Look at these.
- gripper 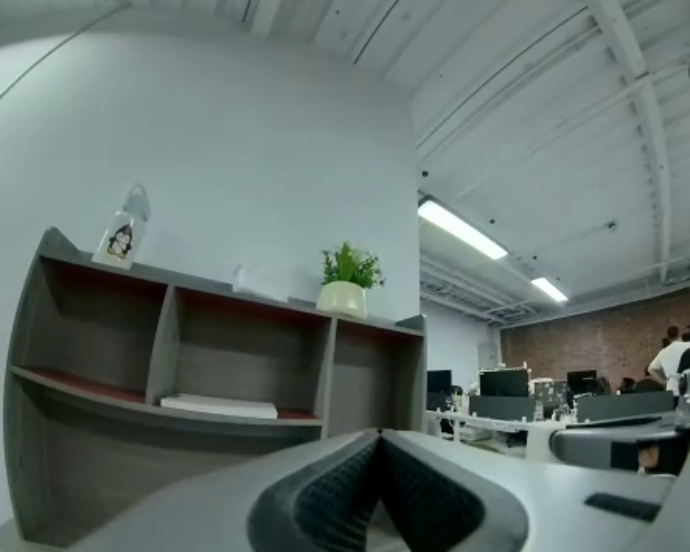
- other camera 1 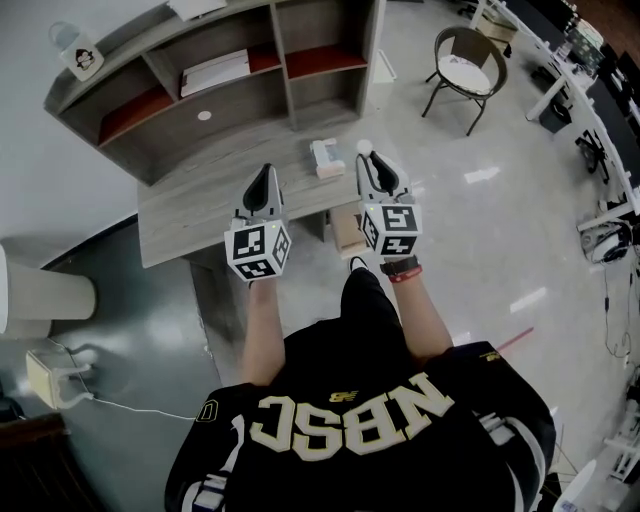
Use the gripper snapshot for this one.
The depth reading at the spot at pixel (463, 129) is 1481 millimeters.
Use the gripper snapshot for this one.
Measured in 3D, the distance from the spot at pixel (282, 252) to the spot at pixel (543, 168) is 2182 millimeters.
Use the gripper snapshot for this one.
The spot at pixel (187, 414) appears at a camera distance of 292 millimeters.
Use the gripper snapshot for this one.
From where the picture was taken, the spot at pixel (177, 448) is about 340 millimeters away.
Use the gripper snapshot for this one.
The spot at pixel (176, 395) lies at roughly 346 millimeters from the camera.
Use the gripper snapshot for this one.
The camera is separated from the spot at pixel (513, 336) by 4119 millimeters.
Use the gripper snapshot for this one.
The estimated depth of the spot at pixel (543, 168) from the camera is 1524 millimeters.
